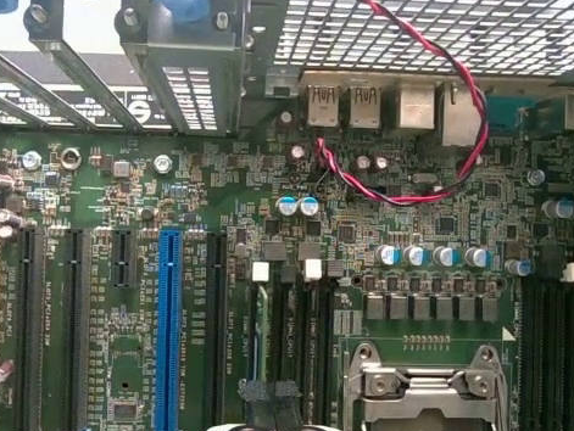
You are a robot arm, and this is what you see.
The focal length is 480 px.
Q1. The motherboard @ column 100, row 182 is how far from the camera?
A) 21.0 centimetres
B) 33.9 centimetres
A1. A

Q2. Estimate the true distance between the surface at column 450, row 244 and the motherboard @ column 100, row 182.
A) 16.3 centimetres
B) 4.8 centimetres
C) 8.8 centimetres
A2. A

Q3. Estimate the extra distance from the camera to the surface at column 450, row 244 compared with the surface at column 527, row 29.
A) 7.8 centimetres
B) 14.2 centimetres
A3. A

